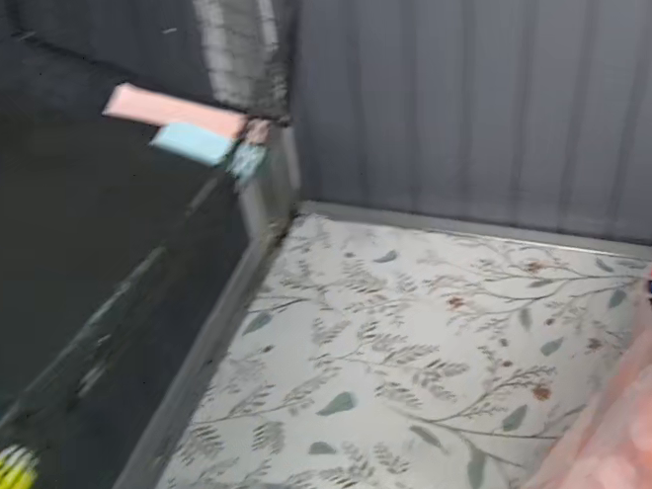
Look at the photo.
distance camera pixel (228, 190)
(Unit: cm) Answer in a sentence. That's 37.0 cm.
What's the depth of pixel (357, 161) in this frame? (Unit: cm) Answer in a sentence. It's about 74.4 cm away.
Give me the depth of pixel (305, 127). (Unit: cm) Tell me briefly. Somewhere near 73.4 cm.
What's the distance to pixel (30, 316) from the camera position? (Unit: cm) Tell me briefly. Roughly 30.5 cm from the viewpoint.
In the actual world, pixel (648, 144) is how far from pixel (630, 282)? (Unit: cm) Tell me briefly. Somewhere around 13.6 cm.
Please compute the straight-line distance between pixel (305, 127) and pixel (30, 316). (Unit: cm) Tell me briefly. Around 45.9 cm.
